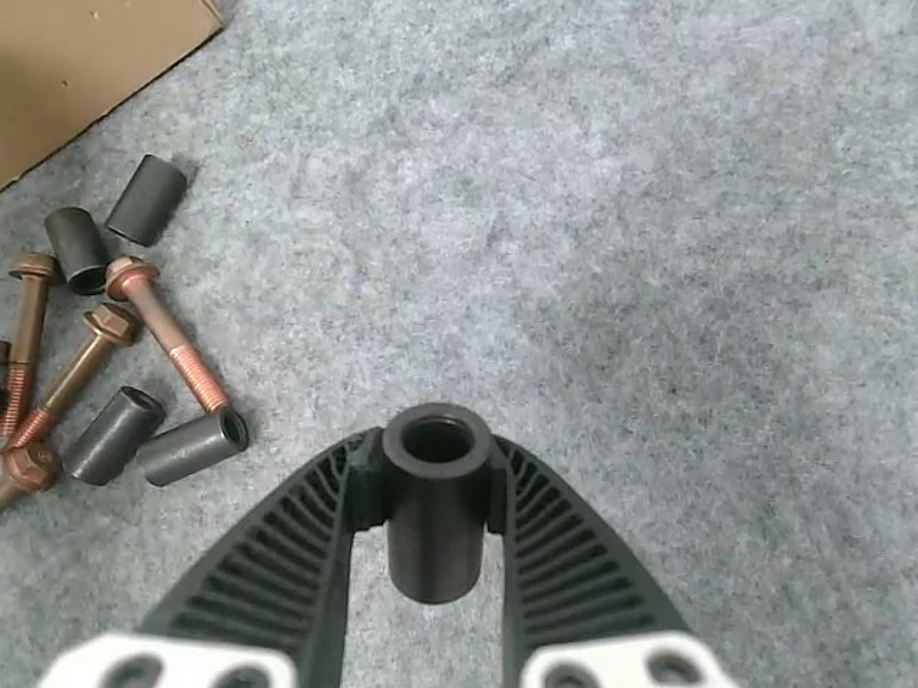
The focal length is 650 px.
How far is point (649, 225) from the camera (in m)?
0.225
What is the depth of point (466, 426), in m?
0.125
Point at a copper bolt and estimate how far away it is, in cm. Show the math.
Position in the image: (129, 280)
Opposite edges: (114, 260), (224, 391)
Size in the image = sqrt((224 - 114)^2 + (391 - 260)^2) = 171 px
True size ≈ 6.8 cm
Depth = focal length * true size / size in the image = 650 * 6.8 / 171 = 25.8 cm
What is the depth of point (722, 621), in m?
0.190
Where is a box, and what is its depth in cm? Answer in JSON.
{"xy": [75, 56], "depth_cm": 25.3}
